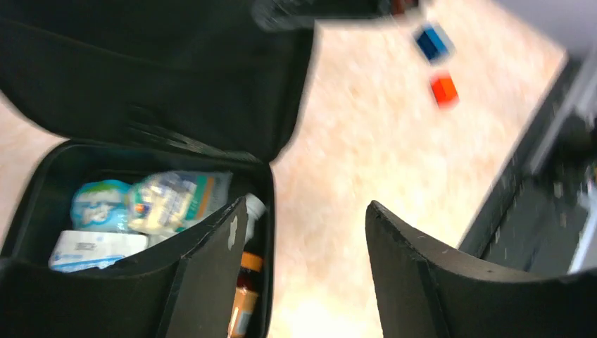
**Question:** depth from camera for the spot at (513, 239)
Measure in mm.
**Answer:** Somewhere near 457 millimeters.

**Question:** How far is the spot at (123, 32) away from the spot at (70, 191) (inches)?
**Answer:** 9.2 inches

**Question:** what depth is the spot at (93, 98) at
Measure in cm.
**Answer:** Depth: 26.6 centimeters.

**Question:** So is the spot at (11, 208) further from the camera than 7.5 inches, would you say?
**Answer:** yes

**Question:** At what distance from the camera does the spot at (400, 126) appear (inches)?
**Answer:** Estimated at 20.0 inches.

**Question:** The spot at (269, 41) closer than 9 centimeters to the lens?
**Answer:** no

